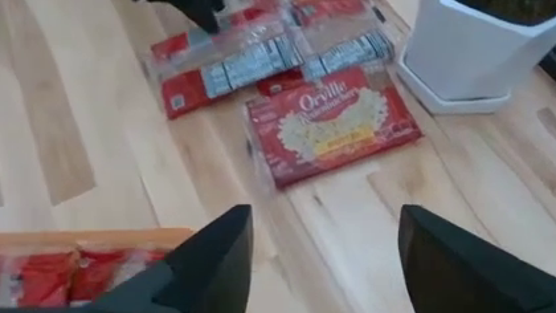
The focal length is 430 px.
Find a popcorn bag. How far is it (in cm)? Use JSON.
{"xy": [334, 121], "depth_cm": 43.9}
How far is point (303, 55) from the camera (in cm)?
47.7
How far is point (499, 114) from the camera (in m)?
0.456
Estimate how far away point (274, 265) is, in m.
0.390
